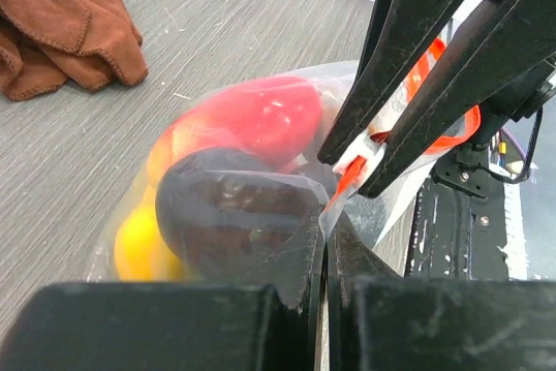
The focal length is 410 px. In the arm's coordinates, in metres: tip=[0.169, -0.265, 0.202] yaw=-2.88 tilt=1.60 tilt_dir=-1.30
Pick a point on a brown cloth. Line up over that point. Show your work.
Brown cloth: pixel (64, 30)
Where the gripper would land: (324, 215)
Gap right in the image ~ -0.205 m
Gap up in the image ~ 0.240 m
Image right, in the arm's axes = (cos(yaw), sin(yaw)) = (cos(-2.88), sin(-2.88)) = (-0.966, -0.259)
Image up, in the arm's axes = (-sin(yaw), cos(yaw)) = (0.259, -0.966)
Move = gap right * image right + gap up * image up = -0.205 * (-0.966, -0.259) + 0.240 * (0.259, -0.966) = (0.260, -0.179) m
Target = tip + move = (0.169, -0.265) + (0.260, -0.179) = (0.429, -0.444) m
Length of the move = sqrt(0.260**2 + (-0.179)**2) = 0.316 m
Lined up before moving (within 0.02 m)? 0.316 >= 0.02, so no
